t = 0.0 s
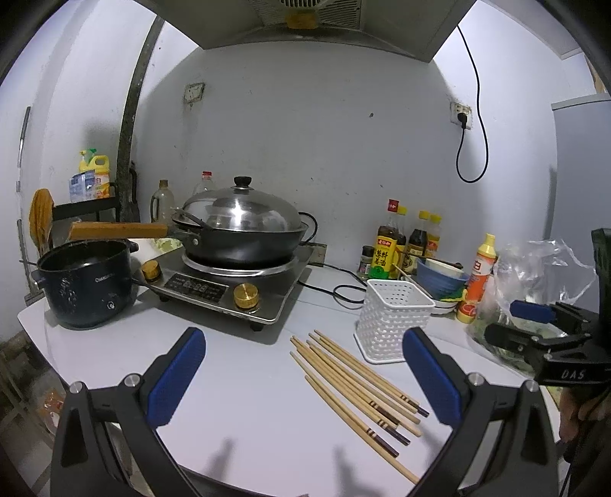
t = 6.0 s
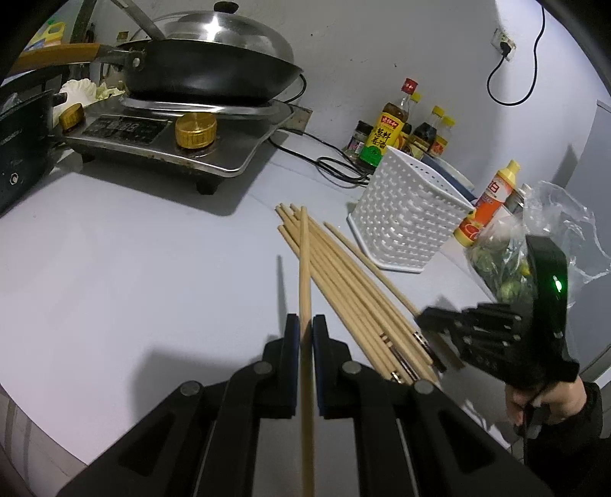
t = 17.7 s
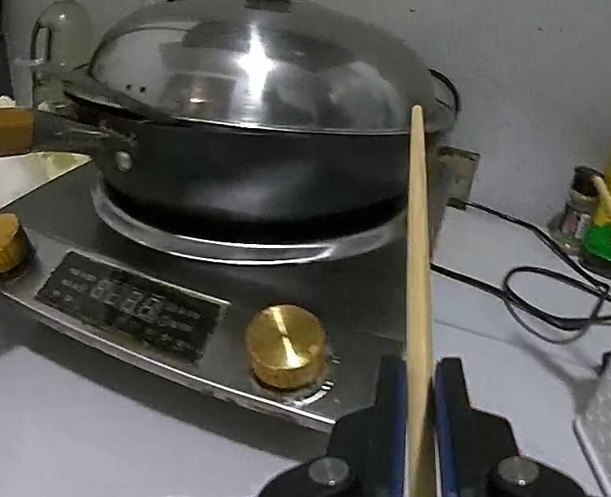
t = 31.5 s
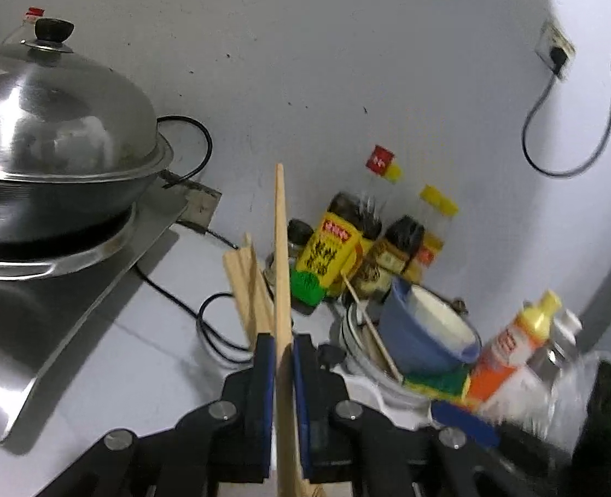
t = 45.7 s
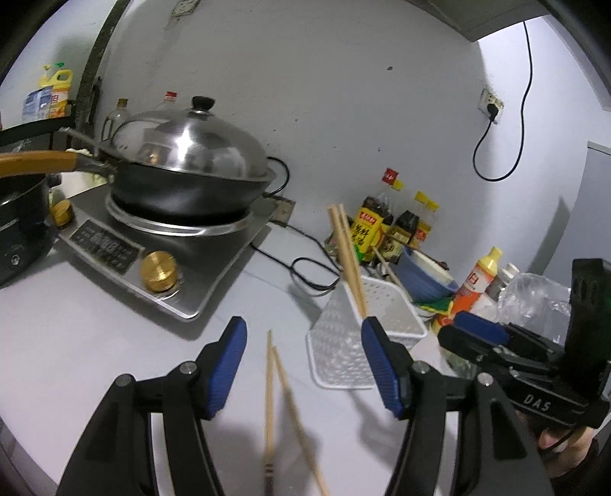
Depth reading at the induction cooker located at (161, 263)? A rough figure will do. The depth at the induction cooker located at (161, 263) is 21 centimeters.
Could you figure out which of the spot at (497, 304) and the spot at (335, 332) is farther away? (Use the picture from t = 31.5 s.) When the spot at (497, 304) and the spot at (335, 332) are compared by camera distance, the farther is the spot at (497, 304).
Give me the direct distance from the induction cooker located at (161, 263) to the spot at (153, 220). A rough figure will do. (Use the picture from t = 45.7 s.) The segment joining the induction cooker located at (161, 263) and the spot at (153, 220) has a length of 10 centimeters.
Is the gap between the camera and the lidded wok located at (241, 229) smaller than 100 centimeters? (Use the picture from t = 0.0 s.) Yep.
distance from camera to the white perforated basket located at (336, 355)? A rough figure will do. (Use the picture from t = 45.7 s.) Measured from the camera, the white perforated basket located at (336, 355) is 24 centimeters away.
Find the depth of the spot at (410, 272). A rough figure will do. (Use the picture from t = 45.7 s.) From the lens, the spot at (410, 272) is about 46 centimeters away.
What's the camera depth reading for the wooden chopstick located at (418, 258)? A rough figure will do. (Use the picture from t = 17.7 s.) The distance from the camera to the wooden chopstick located at (418, 258) is 16 centimeters.
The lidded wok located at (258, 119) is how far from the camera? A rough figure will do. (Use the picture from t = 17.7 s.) The distance from the camera to the lidded wok located at (258, 119) is 28 centimeters.
